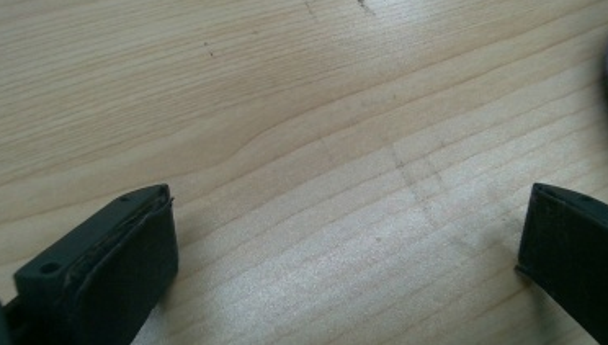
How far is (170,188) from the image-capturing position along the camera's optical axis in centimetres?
10.8

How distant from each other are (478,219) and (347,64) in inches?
2.73

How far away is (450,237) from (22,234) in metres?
0.123

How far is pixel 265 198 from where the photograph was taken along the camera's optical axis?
0.106 m

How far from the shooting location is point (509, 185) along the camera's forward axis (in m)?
0.106

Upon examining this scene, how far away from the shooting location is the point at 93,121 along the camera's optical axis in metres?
0.121

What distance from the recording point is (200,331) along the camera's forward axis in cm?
9.0

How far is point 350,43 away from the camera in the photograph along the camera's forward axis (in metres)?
0.134

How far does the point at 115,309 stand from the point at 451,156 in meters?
0.098

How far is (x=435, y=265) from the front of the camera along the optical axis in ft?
0.314

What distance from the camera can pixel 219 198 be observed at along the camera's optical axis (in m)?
0.107

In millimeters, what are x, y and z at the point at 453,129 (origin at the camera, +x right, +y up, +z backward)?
(49, 14, -115)

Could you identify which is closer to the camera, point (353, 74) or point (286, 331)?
point (286, 331)

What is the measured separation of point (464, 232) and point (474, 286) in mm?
15

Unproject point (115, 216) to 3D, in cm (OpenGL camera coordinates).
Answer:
(-3.6, -0.8, -6.8)

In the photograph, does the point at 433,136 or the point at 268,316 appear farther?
the point at 433,136

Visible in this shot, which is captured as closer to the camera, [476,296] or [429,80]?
[476,296]

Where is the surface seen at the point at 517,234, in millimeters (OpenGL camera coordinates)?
(61, -18, -99)

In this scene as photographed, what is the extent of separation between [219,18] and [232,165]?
6.7cm

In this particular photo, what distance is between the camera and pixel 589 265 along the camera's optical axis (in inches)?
2.60

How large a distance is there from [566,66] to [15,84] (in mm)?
199
